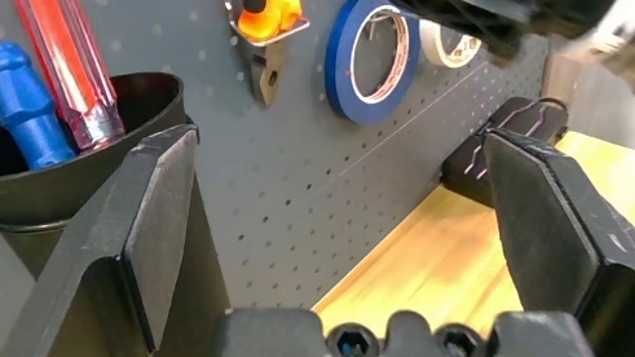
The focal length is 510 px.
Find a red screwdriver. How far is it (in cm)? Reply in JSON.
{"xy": [61, 58], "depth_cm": 20.4}
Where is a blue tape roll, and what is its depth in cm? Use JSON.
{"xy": [371, 56], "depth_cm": 42.7}
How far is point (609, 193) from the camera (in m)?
0.569
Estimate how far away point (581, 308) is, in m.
0.080
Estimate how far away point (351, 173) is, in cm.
45.6
